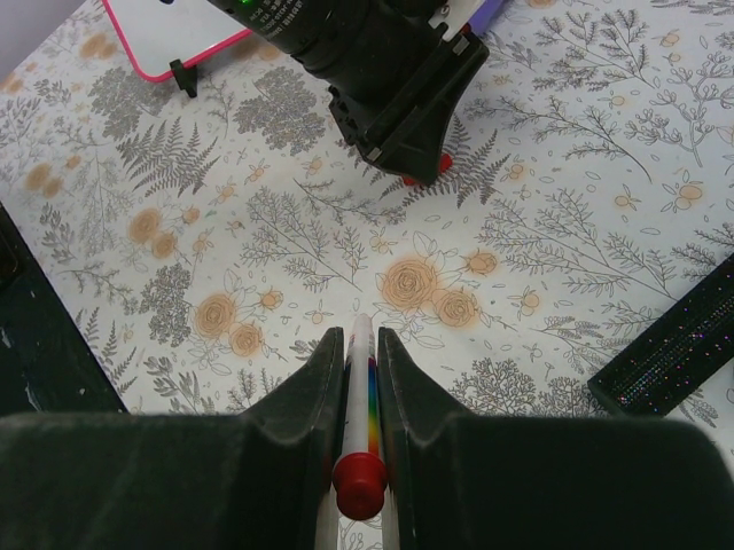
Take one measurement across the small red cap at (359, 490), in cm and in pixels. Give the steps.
True size ≈ 1.2 cm
Edges: (359, 453), (359, 520)
Size in the image = 520 - 453 = 67 px
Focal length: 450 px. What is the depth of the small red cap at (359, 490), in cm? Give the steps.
Distance = focal length × true size / size in the image = 450 × 1.2 / 67 = 8.1 cm
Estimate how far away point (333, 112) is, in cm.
31.6
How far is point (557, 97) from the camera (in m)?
0.36
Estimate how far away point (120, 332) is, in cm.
41.3
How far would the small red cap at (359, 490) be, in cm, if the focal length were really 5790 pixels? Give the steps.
Distance = focal length × true size / size in the image = 5790 × 1.2 / 67 = 103.7 cm
